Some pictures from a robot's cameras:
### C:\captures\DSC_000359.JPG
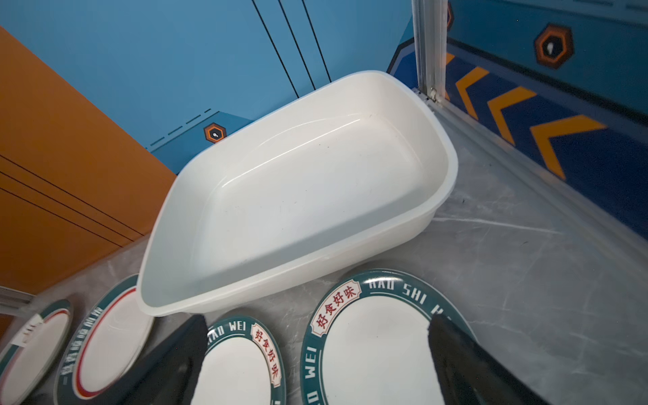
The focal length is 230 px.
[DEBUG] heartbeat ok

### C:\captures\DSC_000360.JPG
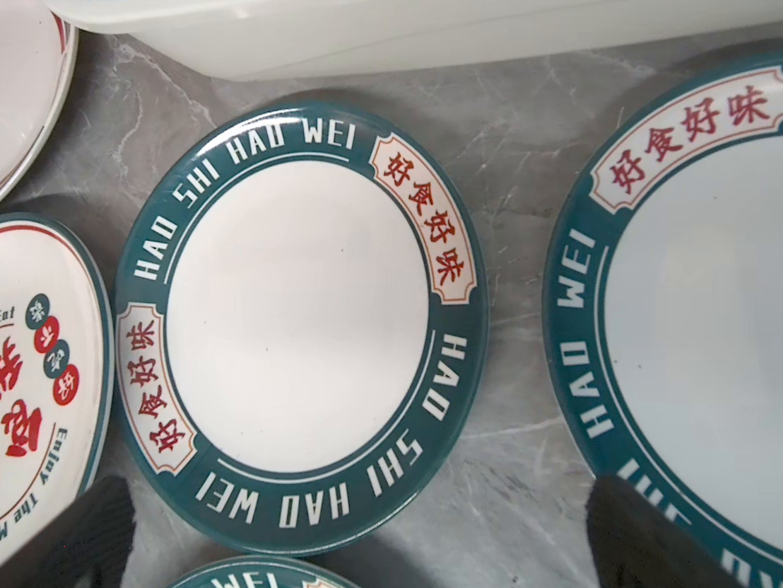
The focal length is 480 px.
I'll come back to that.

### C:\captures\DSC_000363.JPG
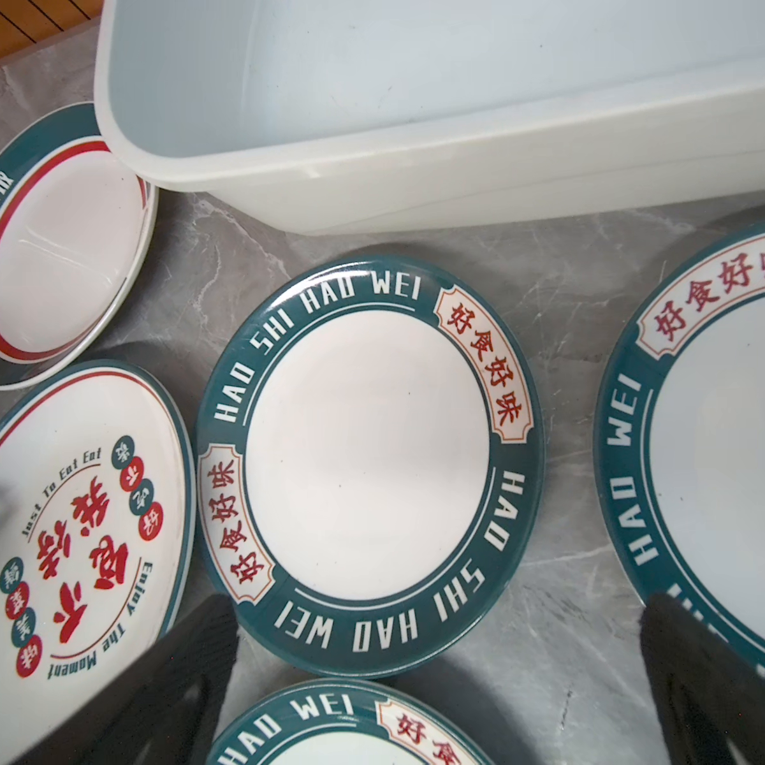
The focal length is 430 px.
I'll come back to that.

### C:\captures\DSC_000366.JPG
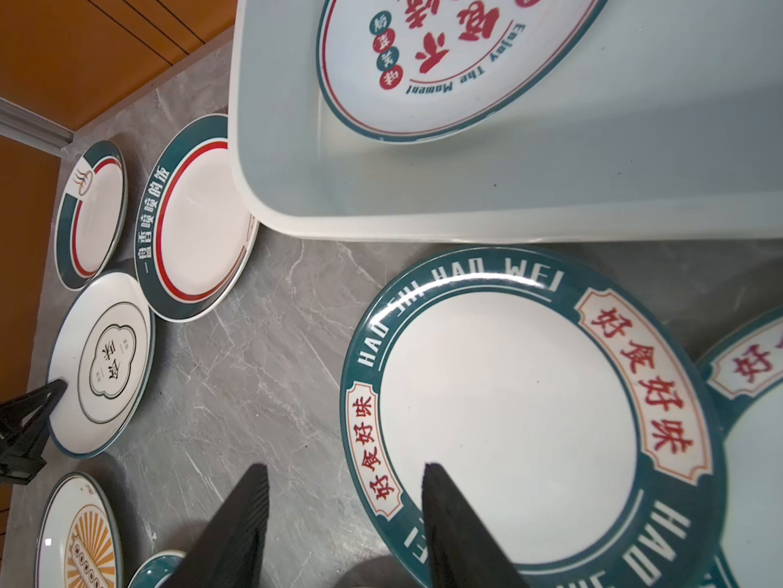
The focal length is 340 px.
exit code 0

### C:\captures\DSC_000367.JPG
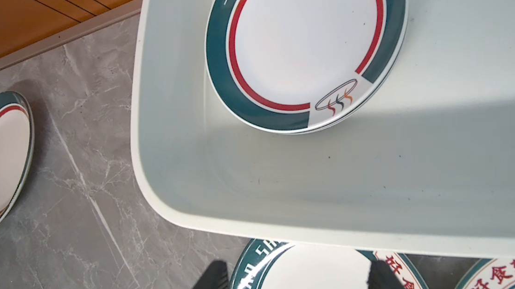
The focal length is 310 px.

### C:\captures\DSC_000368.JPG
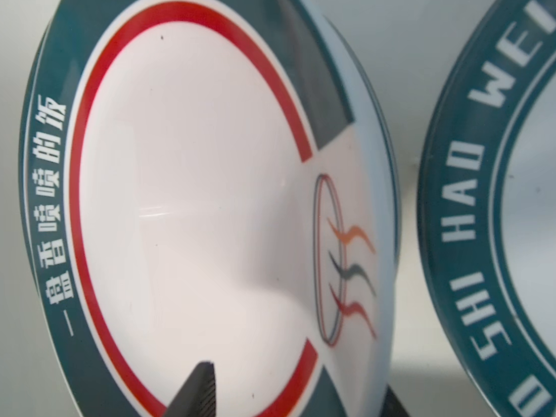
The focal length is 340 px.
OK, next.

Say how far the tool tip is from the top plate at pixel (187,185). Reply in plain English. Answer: That's about 8.7 centimeters.
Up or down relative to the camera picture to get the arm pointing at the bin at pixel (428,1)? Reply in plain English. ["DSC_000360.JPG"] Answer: Shift up.
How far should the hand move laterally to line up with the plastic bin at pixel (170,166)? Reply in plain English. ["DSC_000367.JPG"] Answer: 10.6 centimeters left, roughly.
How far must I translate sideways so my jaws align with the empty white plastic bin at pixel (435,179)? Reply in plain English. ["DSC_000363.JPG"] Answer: 0.2 centimeters right or so.
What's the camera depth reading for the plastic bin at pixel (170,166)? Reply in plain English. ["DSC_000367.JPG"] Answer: Depth: 27.0 centimeters.
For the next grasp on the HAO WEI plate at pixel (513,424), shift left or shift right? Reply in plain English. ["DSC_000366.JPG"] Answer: Confirmed: right.
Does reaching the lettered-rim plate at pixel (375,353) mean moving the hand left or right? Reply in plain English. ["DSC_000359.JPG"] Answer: Pretty sure it's right.
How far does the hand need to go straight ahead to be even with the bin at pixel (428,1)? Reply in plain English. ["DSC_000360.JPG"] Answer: Around 11.0 centimeters to go.
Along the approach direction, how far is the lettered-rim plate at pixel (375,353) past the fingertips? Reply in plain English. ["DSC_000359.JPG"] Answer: 8.5 centimeters ahead.
